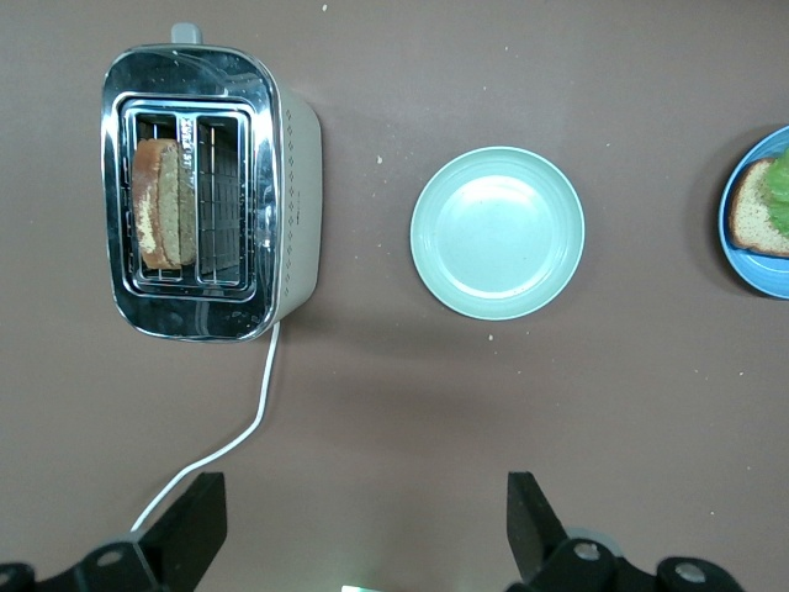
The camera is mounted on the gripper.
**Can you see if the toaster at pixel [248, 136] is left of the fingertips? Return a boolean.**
True

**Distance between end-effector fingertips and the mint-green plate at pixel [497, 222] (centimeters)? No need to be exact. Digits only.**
45

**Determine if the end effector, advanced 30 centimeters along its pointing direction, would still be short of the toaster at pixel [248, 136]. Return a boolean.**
False

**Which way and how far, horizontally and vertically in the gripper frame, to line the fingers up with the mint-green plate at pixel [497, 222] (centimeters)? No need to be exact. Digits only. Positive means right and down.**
(13, -12)

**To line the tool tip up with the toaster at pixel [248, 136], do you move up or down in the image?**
up

